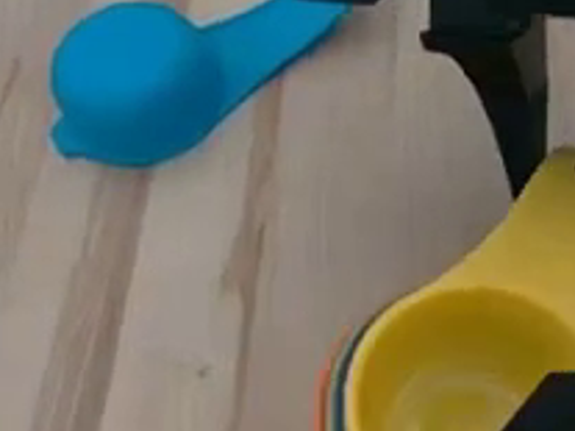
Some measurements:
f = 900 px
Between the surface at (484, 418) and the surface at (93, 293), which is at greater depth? The surface at (93, 293)
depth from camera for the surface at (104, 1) 0.428 meters
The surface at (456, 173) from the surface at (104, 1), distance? 0.186 meters
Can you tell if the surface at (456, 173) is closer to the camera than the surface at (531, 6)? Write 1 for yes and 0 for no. 0
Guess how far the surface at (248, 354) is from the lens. 0.316 meters
